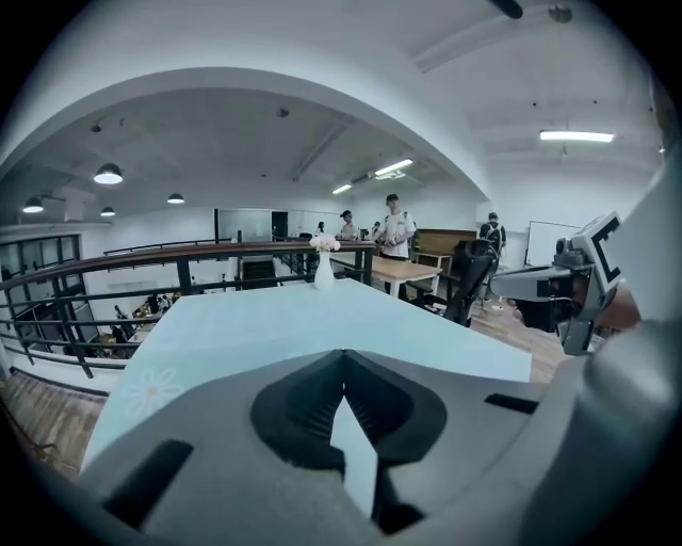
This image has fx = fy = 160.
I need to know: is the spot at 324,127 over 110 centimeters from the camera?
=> Yes.
